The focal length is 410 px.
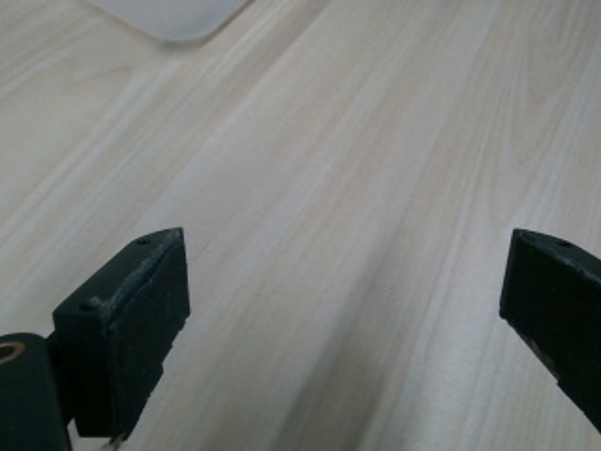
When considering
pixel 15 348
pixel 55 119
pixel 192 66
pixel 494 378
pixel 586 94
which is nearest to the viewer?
pixel 15 348

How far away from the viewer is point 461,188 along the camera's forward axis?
0.557ft

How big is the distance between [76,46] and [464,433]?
0.212 m

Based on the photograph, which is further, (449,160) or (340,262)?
(449,160)

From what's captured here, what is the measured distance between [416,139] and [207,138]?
0.293 ft

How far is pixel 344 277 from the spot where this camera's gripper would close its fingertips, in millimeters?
35

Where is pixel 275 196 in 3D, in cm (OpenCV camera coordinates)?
(-1.0, -1.1, 15.7)

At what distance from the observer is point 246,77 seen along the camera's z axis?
0.594 ft

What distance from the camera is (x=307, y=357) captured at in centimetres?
13.2

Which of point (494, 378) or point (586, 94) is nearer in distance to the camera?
point (494, 378)

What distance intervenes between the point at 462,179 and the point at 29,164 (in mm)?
169

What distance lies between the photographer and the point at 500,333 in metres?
0.144

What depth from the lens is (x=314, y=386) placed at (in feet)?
0.422

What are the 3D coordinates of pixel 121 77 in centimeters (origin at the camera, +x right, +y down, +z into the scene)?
(-7.5, -6.2, 17.2)

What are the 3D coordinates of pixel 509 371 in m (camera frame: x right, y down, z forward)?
(0.072, 0.050, 0.138)

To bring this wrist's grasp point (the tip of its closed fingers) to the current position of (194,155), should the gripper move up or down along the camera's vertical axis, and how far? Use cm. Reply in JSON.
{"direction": "up", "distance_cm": 3.5}

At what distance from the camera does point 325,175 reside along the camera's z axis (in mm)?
164

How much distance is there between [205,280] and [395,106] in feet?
0.378

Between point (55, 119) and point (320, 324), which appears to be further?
point (55, 119)

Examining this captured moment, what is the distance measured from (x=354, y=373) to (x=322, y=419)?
18 mm

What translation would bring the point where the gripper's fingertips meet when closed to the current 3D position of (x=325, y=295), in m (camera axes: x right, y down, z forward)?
(-0.003, 0.017, 0.029)

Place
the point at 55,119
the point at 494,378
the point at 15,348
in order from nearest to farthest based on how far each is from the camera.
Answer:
the point at 15,348
the point at 494,378
the point at 55,119

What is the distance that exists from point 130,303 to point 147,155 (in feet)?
0.332

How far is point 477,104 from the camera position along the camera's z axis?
0.194 metres

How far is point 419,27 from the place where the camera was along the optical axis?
8.40 inches

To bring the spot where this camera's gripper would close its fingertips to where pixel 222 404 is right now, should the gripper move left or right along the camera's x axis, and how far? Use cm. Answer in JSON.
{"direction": "left", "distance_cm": 3.6}

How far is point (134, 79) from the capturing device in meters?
0.172
